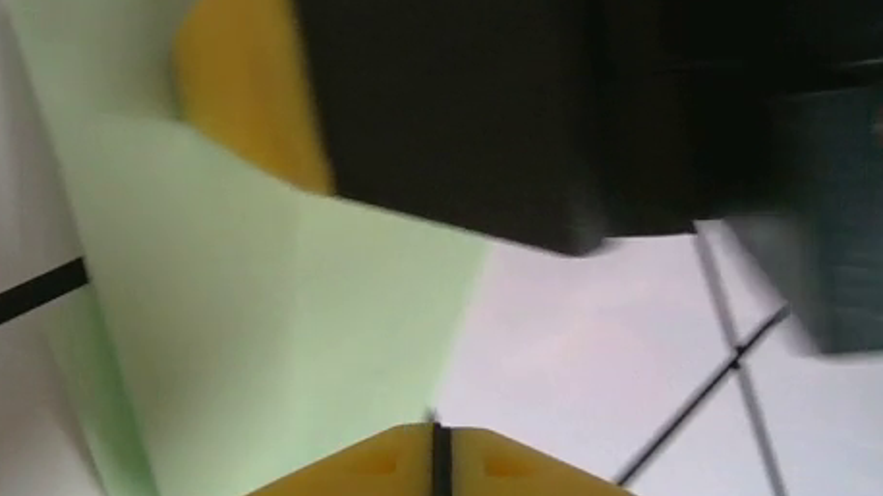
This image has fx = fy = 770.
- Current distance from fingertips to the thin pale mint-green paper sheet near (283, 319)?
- 48 mm
